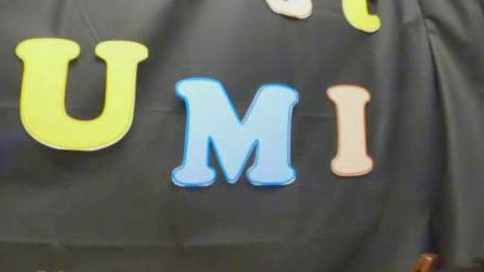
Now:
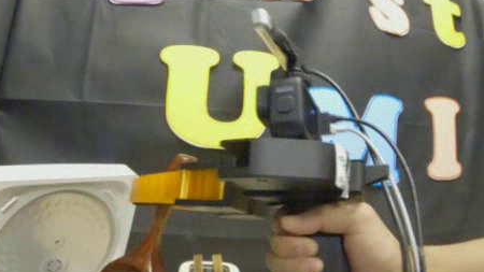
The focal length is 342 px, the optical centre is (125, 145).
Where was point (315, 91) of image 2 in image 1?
[190, 83]
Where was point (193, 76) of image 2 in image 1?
[49, 72]
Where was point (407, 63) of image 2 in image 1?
[306, 50]
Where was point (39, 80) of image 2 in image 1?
out of view
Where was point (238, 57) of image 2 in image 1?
[101, 48]
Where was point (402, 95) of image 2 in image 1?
[299, 84]
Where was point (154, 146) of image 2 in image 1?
[9, 149]
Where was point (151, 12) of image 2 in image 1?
[12, 4]
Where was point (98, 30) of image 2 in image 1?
out of view
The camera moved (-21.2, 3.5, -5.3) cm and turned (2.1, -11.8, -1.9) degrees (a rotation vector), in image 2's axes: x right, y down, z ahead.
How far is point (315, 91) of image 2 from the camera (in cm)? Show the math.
Match in image 1: (190, 83)
Lens distortion: too large to triangulate
Depth ≈ 91.8 cm
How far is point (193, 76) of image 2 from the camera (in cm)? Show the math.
Match in image 1: (49, 72)
Lens distortion: too large to triangulate
Depth ≈ 98.3 cm
